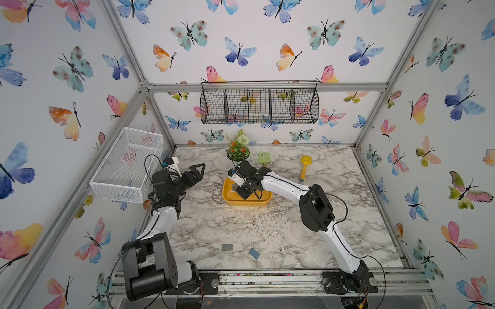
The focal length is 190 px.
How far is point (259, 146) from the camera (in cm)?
123.7
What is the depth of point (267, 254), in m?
0.83
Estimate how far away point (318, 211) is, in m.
0.60
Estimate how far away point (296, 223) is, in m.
0.91
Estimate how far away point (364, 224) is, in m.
0.91
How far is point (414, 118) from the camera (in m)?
0.82
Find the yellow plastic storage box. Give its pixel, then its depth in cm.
(232, 198), 99.6 cm
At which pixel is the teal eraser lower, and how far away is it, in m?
(252, 251), 0.830 m
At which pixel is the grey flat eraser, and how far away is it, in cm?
(225, 246), 85.2 cm
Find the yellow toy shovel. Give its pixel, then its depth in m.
(306, 160), 1.125 m
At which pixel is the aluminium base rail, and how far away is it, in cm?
(395, 282), 76.4 cm
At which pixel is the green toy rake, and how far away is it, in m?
(265, 158), 1.171 m
